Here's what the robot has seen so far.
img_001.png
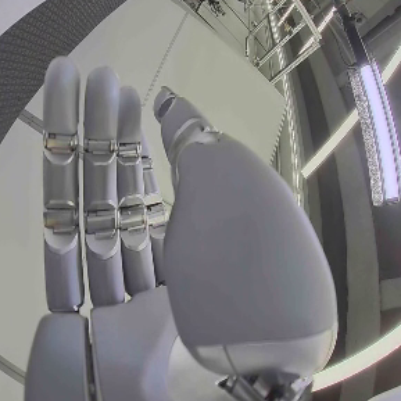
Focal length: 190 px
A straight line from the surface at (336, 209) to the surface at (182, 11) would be 2305mm long.
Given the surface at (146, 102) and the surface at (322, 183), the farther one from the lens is the surface at (322, 183).
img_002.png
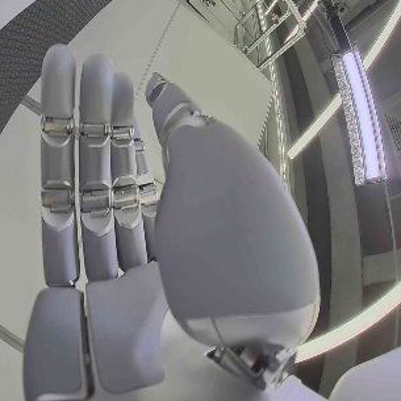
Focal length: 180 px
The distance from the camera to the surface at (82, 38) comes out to 730mm.
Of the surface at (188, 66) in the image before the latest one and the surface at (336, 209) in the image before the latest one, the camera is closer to the surface at (188, 66) in the image before the latest one.
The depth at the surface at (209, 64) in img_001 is 1129mm.
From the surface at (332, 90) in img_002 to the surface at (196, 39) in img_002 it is 2392mm.
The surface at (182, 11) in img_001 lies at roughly 996mm from the camera.
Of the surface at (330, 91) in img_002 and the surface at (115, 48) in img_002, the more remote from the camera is the surface at (330, 91) in img_002.
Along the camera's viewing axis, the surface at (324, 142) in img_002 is 2106mm out.
